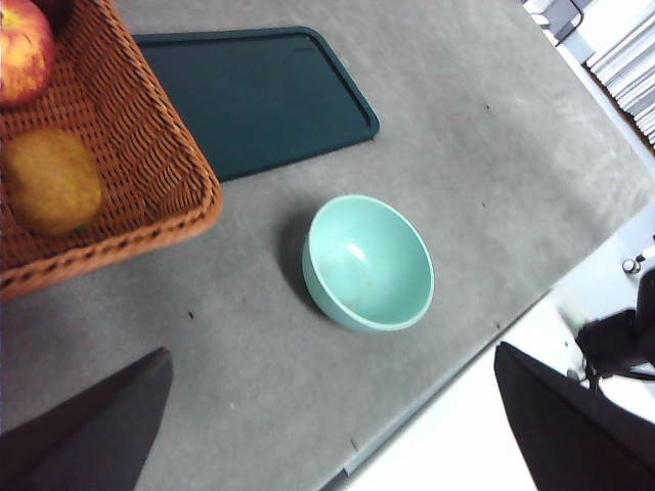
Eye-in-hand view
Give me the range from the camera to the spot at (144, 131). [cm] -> About 35.0 cm from the camera.
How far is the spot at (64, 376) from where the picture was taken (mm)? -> I'd say 291 mm.
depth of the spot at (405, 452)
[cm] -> Maybe 37.9 cm.
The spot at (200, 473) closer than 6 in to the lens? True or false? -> False.
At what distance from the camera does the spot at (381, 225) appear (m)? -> It's 0.423 m away.
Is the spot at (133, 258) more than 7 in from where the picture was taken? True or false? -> True.
